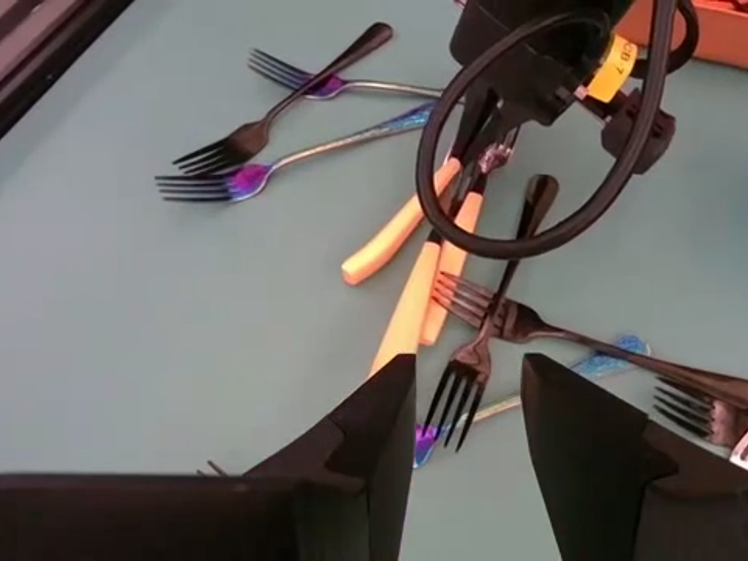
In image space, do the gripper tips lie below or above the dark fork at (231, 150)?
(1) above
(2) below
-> (2)
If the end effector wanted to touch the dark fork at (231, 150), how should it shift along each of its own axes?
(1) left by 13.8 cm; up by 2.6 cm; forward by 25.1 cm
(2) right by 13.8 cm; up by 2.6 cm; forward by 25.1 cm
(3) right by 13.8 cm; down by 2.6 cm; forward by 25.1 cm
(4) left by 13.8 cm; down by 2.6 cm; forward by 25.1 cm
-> (1)
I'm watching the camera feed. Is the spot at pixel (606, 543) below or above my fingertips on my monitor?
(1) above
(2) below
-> (2)
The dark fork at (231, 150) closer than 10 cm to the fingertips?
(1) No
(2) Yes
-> (1)
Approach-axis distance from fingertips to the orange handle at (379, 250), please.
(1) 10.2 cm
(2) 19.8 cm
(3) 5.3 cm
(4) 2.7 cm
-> (2)
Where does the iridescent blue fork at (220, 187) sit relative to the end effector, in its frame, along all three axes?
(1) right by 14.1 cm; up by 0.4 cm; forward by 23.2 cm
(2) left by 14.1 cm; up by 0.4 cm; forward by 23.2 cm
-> (2)
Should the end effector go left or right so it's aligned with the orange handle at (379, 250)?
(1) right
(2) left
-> (2)
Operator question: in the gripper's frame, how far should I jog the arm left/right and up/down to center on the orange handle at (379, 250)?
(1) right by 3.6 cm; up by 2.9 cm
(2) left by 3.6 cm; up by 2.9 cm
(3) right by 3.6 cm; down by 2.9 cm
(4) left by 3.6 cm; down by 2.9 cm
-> (4)
